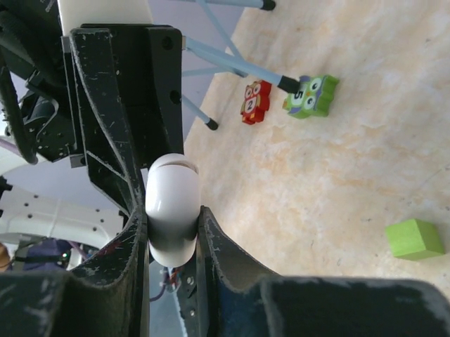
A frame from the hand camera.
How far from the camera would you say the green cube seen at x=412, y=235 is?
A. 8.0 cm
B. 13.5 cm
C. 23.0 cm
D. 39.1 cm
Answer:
C
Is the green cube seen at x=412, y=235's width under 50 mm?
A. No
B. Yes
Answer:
B
